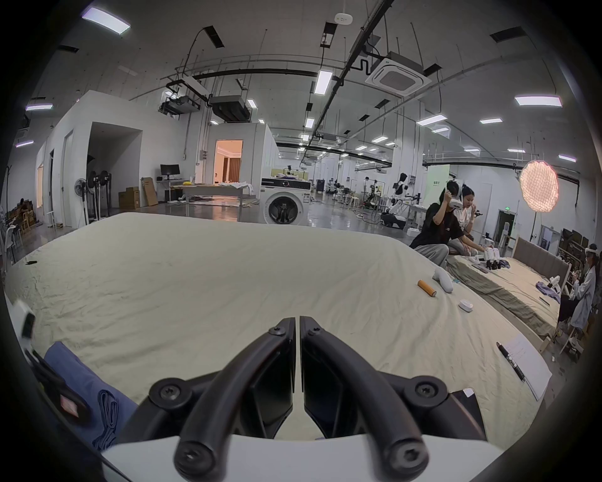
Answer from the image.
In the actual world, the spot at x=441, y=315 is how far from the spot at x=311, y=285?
They're about 35 cm apart.

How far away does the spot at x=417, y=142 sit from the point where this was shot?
About 538 cm from the camera.

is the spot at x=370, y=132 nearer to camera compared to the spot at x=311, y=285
No

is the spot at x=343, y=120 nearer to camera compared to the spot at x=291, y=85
No

